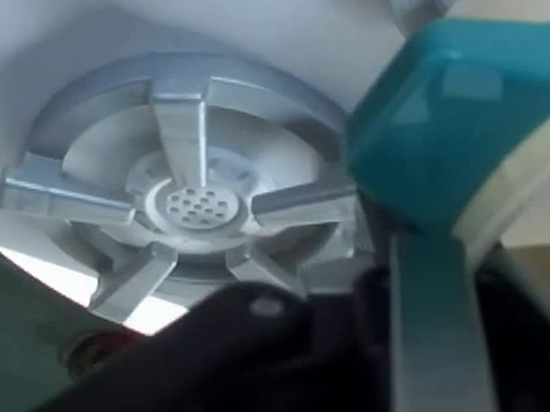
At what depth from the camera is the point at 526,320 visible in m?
0.132

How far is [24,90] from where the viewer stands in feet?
1.044

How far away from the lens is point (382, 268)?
132mm

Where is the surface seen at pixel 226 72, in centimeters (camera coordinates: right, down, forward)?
(-1.6, -4.3, 29.8)

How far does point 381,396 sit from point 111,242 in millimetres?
288

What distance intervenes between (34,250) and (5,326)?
5.466ft

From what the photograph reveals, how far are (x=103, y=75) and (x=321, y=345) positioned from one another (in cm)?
20.2

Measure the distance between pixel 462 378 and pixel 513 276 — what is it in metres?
0.039

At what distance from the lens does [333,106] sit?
1.044 feet

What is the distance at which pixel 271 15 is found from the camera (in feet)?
0.948

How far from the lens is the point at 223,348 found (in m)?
0.111

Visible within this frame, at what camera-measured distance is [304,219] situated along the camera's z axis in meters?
0.329

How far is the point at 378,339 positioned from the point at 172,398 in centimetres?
2.5

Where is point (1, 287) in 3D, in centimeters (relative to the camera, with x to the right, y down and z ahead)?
(-55.9, 16.5, 190.4)

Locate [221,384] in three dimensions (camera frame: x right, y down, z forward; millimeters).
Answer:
(-6, 20, 109)

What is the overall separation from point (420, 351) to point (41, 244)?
30.2 centimetres

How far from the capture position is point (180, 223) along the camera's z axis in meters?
0.351

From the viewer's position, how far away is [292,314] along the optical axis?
124mm
